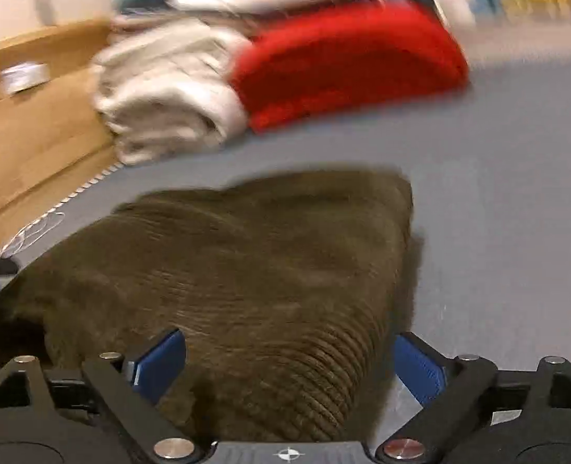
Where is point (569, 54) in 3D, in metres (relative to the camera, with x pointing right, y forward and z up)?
(1.011, 1.011, 0.648)

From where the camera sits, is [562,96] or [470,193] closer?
[470,193]

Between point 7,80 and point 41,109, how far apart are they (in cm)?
17.0

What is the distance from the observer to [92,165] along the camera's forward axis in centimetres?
125.3

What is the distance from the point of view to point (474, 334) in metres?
0.239

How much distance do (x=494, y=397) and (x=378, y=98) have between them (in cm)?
92.6

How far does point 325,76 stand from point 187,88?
0.407 m

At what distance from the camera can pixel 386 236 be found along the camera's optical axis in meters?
0.238

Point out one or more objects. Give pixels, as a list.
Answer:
- olive corduroy pants (242, 270)

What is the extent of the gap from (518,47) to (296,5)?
82.0 cm

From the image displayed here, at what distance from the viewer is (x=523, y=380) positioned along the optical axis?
0.248ft

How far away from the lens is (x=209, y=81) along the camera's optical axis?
105.9cm

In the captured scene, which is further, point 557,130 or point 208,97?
point 208,97

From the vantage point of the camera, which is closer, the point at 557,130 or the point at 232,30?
the point at 557,130

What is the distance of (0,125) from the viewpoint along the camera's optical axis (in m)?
0.942

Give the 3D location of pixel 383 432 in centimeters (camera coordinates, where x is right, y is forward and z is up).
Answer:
(5.4, 18.9, -11.0)

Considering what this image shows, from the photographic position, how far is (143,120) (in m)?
1.190

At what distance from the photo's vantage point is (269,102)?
1023 mm
